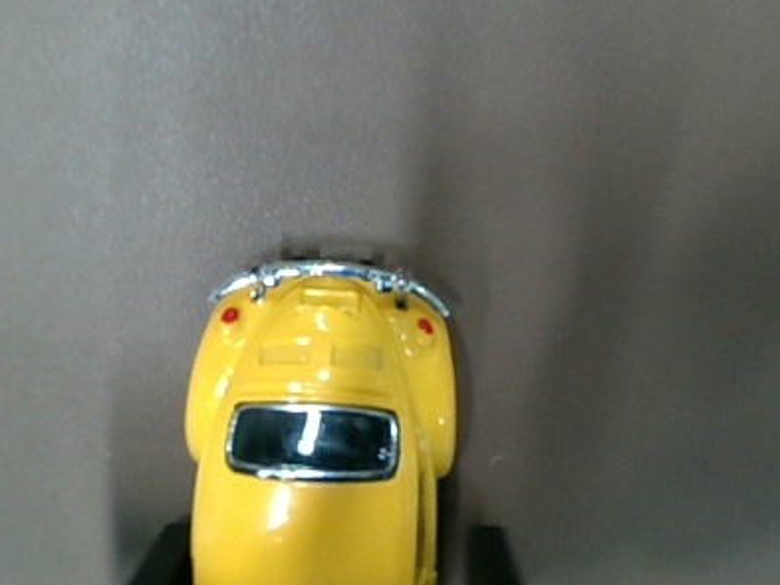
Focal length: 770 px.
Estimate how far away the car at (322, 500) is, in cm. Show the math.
True span ~ 3.9 cm
Opposite edges: (195, 500), (435, 500)
Apparent span = 435 - 195 = 240 px
Depth = focal length * true span / apparent span = 770 * 3.9 / 240 = 12.5 cm
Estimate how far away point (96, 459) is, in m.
0.15
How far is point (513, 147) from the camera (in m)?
0.14
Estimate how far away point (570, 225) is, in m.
0.14
